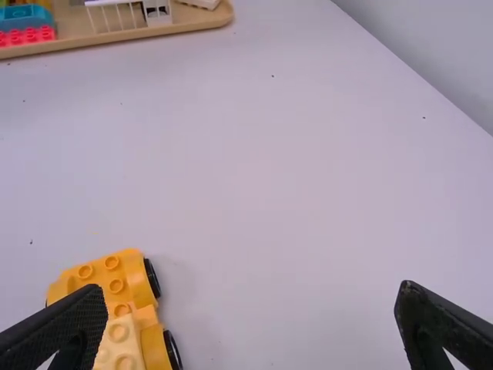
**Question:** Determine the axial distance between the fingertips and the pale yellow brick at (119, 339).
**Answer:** 0.033 m.

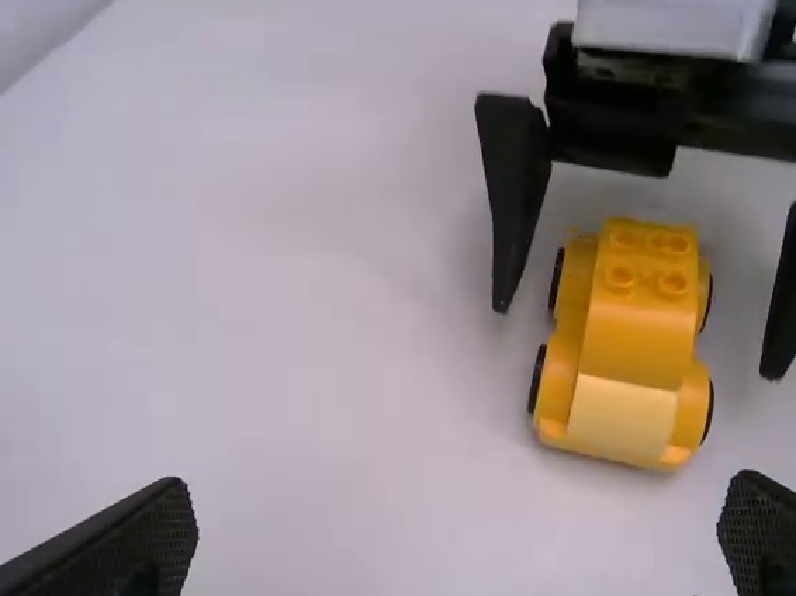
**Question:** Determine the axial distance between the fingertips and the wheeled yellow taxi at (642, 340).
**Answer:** 0.075 m.

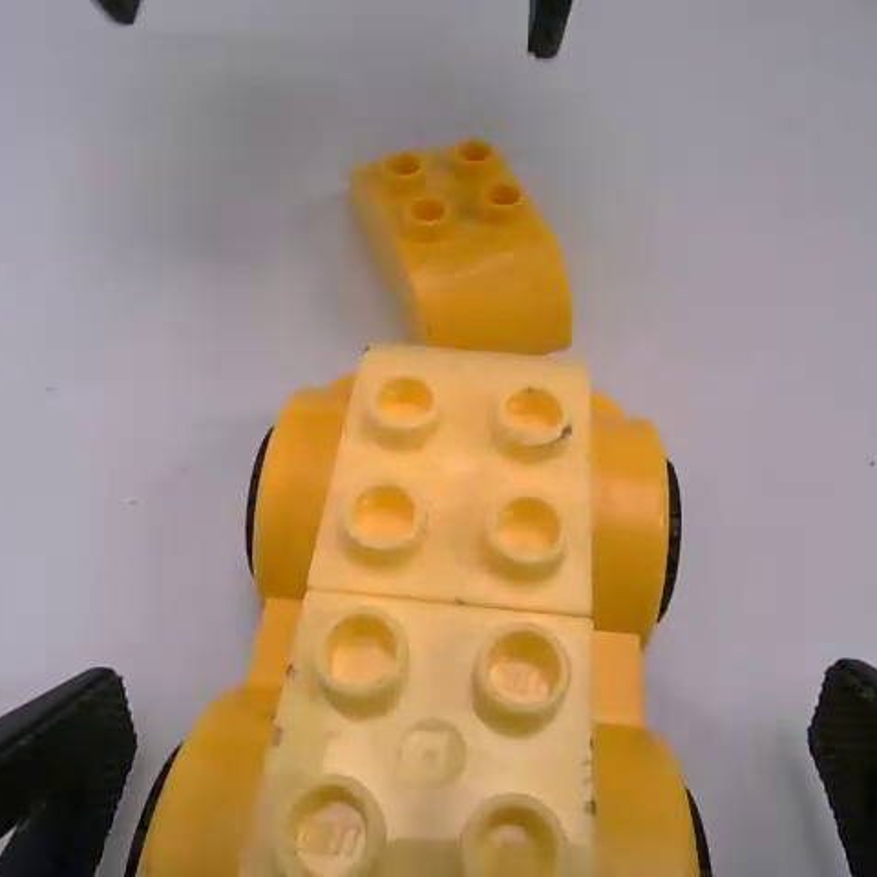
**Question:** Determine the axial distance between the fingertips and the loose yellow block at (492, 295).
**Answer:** 0.067 m.

